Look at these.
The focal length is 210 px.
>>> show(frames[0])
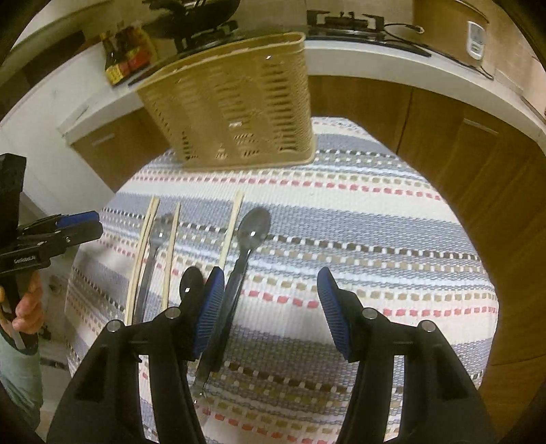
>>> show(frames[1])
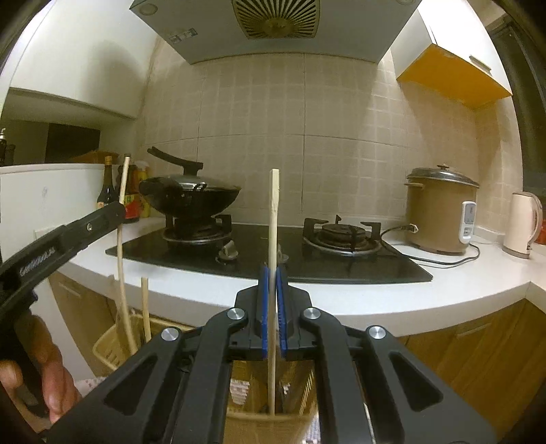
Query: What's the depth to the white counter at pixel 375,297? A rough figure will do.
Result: 11 in
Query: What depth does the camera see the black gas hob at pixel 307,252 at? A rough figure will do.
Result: 19 in
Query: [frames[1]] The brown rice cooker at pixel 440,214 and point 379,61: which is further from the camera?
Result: point 379,61
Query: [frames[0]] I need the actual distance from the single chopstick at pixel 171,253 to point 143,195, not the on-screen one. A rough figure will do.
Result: 5 in
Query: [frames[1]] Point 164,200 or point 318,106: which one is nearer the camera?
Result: point 164,200
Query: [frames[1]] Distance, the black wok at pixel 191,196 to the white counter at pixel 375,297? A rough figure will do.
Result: 17 in
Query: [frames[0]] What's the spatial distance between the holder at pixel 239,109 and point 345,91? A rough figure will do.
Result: 9 in
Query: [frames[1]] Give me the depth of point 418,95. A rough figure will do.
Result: 26 in
